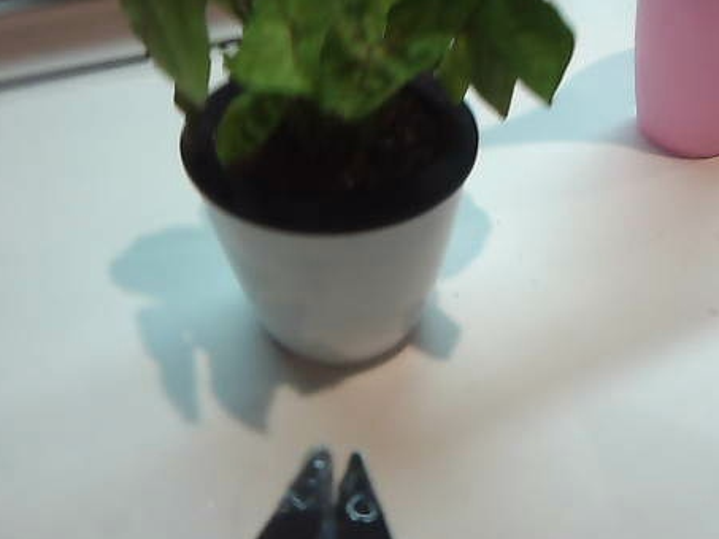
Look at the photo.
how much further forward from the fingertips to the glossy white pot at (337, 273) 0.183 meters along the approach axis.
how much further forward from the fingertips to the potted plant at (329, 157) 0.225 meters along the approach axis.
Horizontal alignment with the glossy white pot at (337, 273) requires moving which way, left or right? Left, judging by the image.
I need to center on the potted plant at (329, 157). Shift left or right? left
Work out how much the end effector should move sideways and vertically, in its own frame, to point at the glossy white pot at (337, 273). Go 0.023 meters left and 0.097 meters down.
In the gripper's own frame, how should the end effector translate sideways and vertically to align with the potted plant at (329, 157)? Move the gripper 0.029 meters left and 0.064 meters down.
